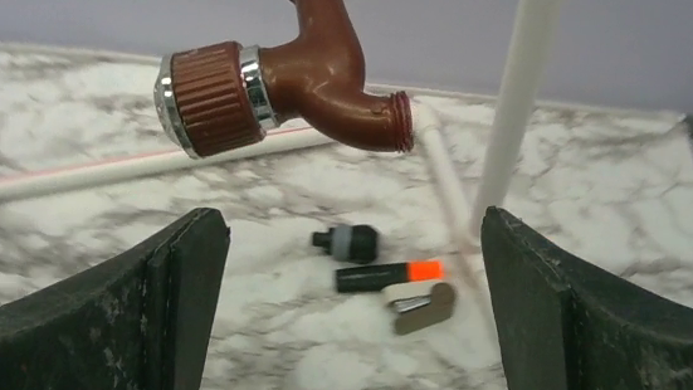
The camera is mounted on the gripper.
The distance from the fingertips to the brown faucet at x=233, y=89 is fifty-nine millimetres.
